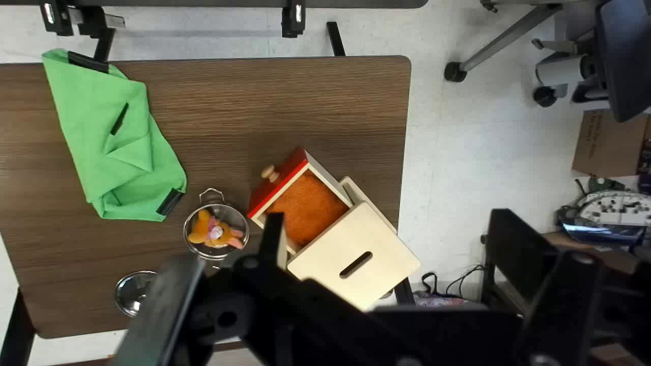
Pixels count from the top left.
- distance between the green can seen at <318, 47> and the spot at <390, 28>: not found
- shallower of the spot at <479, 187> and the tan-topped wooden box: the tan-topped wooden box
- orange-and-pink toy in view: YES
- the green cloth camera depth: 20.4 inches
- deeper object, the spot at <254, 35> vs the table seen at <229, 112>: the spot at <254, 35>
